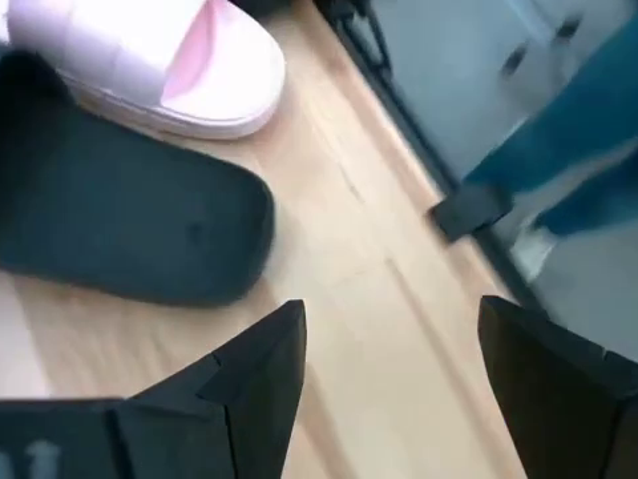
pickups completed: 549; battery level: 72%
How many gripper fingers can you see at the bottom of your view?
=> I can see two gripper fingers.
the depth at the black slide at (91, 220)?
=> About 21.4 cm.
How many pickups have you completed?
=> 549 pickups
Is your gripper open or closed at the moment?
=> It is open.
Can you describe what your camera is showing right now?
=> A pale pink slide and a black slide rest on a light wooden surface, with my dark gripper fingers in front and a blurry grey floor beyond the edge.
